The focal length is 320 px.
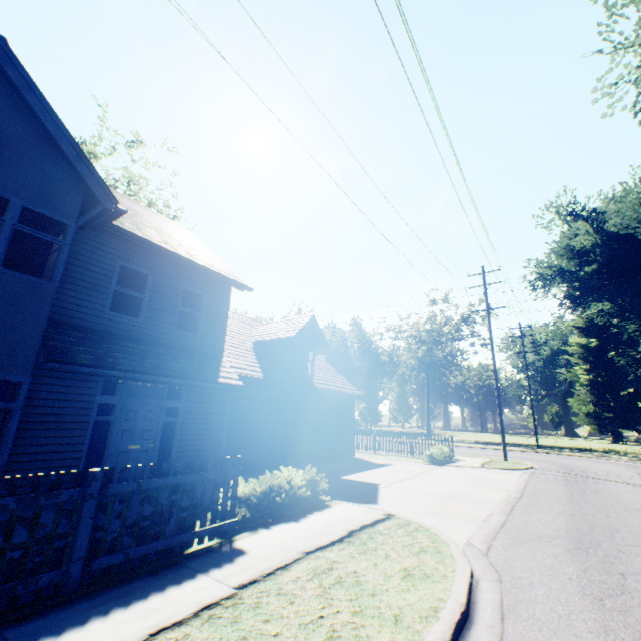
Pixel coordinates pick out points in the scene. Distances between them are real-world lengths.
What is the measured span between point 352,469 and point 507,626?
1047 cm

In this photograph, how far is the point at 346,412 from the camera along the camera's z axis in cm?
1845

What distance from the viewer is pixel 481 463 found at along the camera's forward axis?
1630 cm

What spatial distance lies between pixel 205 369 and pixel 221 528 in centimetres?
563

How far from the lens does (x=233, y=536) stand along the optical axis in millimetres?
5207

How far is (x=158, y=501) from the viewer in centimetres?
450

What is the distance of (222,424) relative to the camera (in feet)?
37.2

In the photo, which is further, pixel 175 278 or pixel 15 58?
pixel 175 278

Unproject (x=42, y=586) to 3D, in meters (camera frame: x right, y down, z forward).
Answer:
(-2.93, 2.80, 3.38)

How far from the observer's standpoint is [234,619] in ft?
10.2

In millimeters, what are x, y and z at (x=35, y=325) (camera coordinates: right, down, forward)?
(-5831, 92, 6559)

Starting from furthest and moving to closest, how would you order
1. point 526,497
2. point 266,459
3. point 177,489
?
point 266,459
point 526,497
point 177,489

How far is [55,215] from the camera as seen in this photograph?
23.2ft

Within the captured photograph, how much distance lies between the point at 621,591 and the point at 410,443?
640 inches

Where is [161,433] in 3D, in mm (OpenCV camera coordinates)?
(-4733, 3359, 9555)

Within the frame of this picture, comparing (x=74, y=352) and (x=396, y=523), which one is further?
(x=74, y=352)

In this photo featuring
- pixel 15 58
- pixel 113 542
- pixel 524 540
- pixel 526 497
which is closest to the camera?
pixel 113 542

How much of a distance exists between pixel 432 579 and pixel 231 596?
2.45m

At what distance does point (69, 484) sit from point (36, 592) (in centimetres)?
121

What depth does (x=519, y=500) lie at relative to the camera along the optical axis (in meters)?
8.84

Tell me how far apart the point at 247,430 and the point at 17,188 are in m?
9.61

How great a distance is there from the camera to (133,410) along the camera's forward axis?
9000 mm

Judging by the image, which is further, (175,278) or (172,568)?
(175,278)
